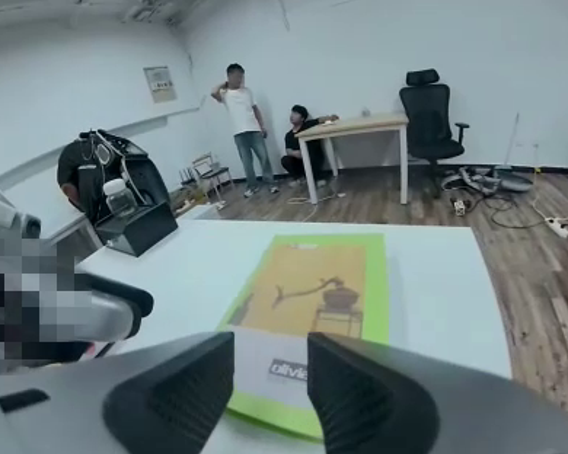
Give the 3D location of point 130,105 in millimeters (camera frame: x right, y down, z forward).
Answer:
(-1981, -1594, 2255)

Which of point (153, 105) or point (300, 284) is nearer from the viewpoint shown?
point (300, 284)

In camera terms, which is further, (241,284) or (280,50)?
(280,50)

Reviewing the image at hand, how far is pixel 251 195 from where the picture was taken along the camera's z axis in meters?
3.042

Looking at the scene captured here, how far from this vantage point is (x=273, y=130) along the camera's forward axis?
3.041m

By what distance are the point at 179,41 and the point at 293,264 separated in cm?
427.7

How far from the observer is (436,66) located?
181.0 centimetres

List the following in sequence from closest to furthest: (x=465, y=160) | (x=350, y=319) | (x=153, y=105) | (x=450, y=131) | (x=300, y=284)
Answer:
(x=350, y=319) < (x=300, y=284) < (x=450, y=131) < (x=465, y=160) < (x=153, y=105)

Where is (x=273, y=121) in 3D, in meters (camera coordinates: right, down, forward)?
(-0.145, -1.519, 2.968)

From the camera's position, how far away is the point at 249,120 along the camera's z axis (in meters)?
2.572

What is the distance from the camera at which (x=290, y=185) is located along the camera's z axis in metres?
3.003

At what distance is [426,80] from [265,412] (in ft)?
9.026

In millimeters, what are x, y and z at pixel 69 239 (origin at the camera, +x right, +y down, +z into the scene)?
(-2408, 145, 1836)

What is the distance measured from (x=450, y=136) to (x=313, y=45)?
1880 millimetres

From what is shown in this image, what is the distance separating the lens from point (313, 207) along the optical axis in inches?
89.09

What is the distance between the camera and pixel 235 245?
1.356ft

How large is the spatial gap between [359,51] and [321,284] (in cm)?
289.6

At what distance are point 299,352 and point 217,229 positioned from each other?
37.4 centimetres

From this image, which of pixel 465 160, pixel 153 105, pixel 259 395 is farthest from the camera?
pixel 153 105

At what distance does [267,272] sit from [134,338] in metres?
0.209

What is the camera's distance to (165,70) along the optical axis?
2.599m

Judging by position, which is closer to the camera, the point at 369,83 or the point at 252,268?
the point at 252,268

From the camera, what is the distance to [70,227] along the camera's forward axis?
1231mm
